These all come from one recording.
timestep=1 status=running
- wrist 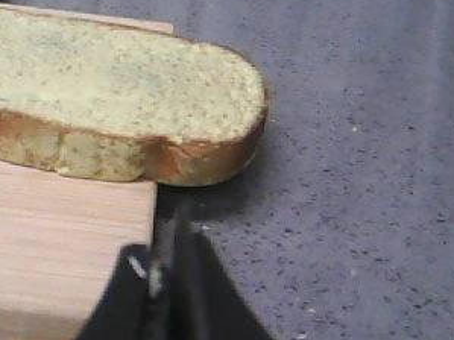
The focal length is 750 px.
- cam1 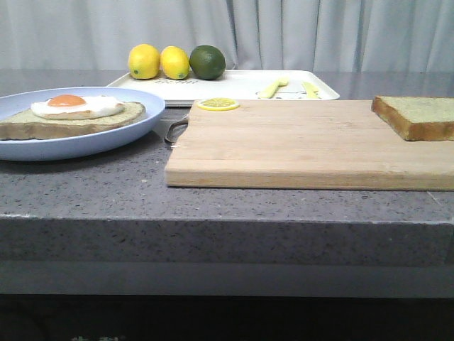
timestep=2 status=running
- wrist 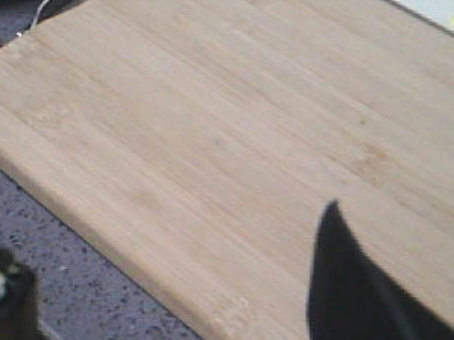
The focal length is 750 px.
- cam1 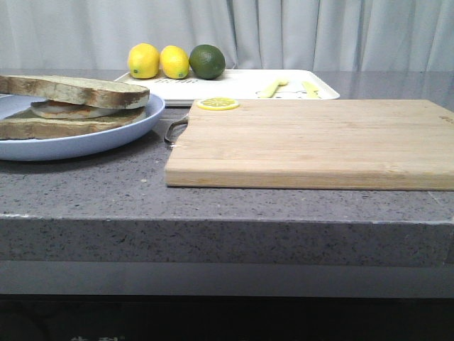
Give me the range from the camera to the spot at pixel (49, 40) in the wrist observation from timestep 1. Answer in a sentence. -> I'd say 12.8 in.
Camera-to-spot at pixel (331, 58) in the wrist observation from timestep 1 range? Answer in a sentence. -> Its depth is about 17.9 in.
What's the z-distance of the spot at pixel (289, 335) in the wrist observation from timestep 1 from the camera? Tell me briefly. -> About 9.4 in.
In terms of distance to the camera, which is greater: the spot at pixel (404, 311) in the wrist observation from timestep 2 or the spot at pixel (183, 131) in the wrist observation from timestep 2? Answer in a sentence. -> That would be the spot at pixel (183, 131) in the wrist observation from timestep 2.
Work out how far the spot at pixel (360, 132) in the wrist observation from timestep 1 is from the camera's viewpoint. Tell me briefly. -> Somewhere near 14.6 in.
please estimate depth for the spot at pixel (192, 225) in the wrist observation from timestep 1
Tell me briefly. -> Maybe 11.1 in.
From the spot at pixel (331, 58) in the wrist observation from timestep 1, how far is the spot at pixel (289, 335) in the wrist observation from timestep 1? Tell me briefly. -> Estimated: 9.8 in.
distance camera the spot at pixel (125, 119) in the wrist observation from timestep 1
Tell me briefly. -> Maybe 10.7 in.
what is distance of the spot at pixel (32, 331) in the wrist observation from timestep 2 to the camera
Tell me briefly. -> Looks like 4.5 in.
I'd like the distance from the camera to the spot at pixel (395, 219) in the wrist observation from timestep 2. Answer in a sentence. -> That's 14.1 in.
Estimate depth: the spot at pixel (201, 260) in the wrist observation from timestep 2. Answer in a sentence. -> It's roughly 12.9 in from the lens.
